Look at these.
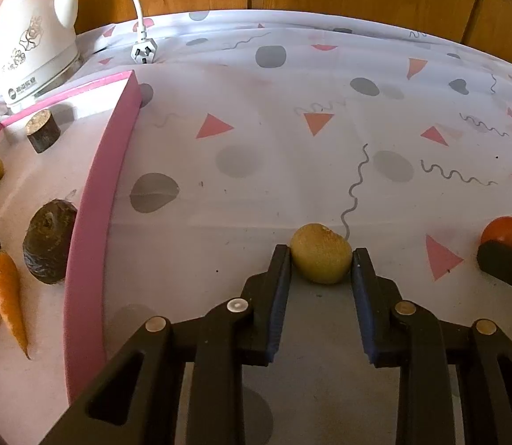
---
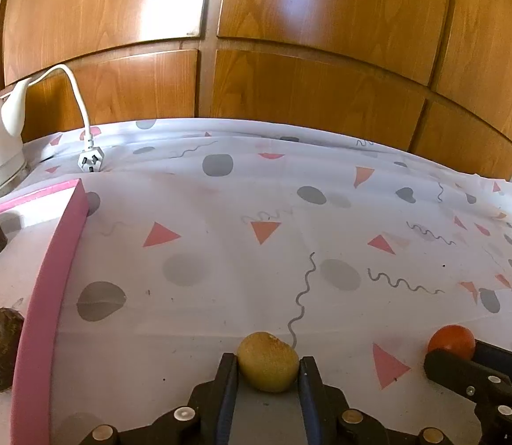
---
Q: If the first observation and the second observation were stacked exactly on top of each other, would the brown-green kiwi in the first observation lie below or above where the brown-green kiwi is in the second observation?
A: Above
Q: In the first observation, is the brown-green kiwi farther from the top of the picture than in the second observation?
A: No
